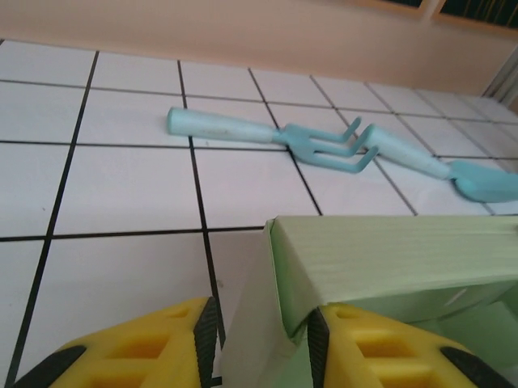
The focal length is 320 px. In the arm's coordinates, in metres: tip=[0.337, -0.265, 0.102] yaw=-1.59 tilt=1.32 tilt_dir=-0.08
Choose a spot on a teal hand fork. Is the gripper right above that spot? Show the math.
Teal hand fork: at (306, 141)
Where the gripper would land: (230, 375)
Gap right in the image ≈ 0.068 m
Gap up in the image ≈ 0.244 m
Image right, in the arm's axes = (cos(yaw), sin(yaw)) = (cos(-1.59), sin(-1.59)) = (-0.019, -1.000)
Image up, in the arm's axes = (-sin(yaw), cos(yaw)) = (1.000, -0.019)
Move = gap right × image right + gap up × image up = 0.068 × (-0.019, -1.000) + 0.244 × (1.000, -0.019) = (0.243, -0.073) m
Target = tip + move = (0.337, -0.265) + (0.243, -0.073) = (0.580, -0.338) m
Distance to move = √(0.243² + (-0.073)²) = 0.254 m
Lined up (within 0.02 m)? 0.254 ≥ 0.02, so no
